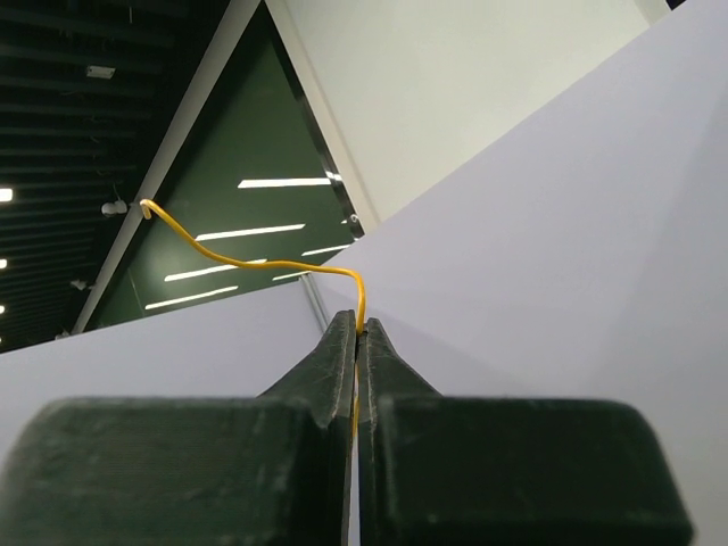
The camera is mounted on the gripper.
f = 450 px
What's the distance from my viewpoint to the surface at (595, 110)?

Around 752 mm.

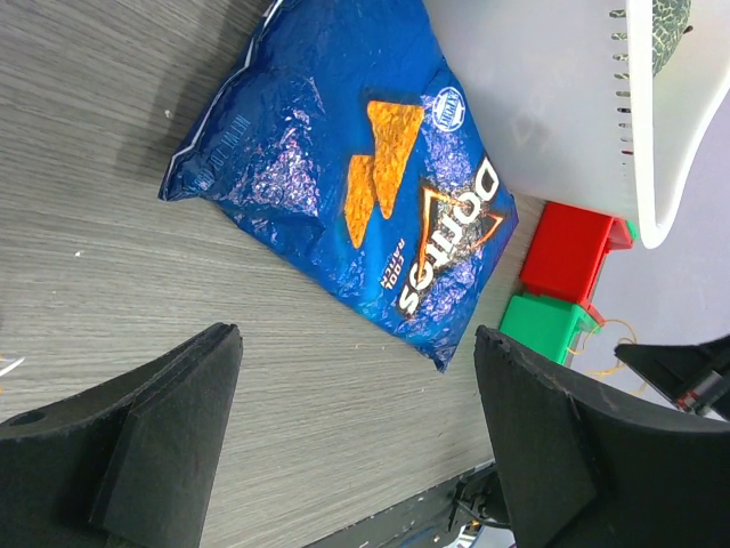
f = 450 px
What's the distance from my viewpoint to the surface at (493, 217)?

Around 361 mm.

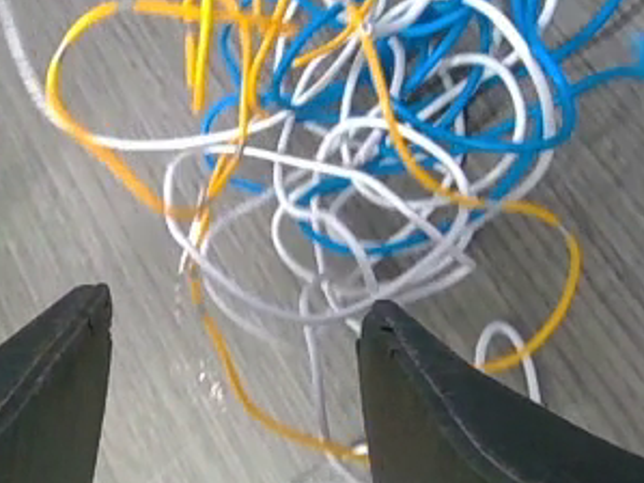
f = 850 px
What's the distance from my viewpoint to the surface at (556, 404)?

Around 170 mm.

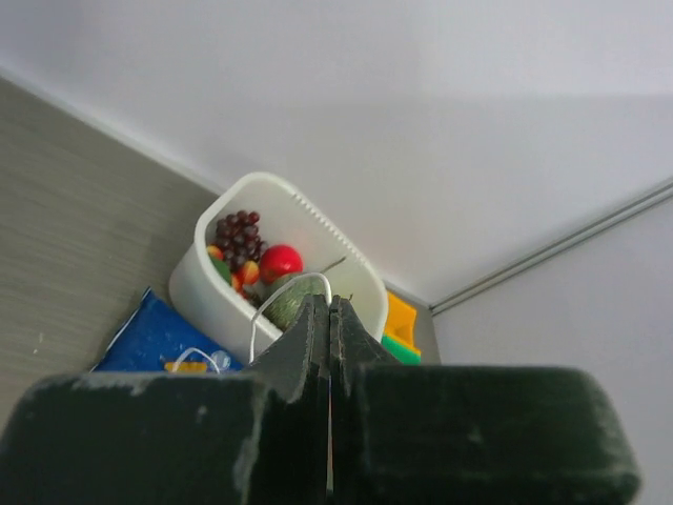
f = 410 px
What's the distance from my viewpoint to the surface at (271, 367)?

Around 83 mm.

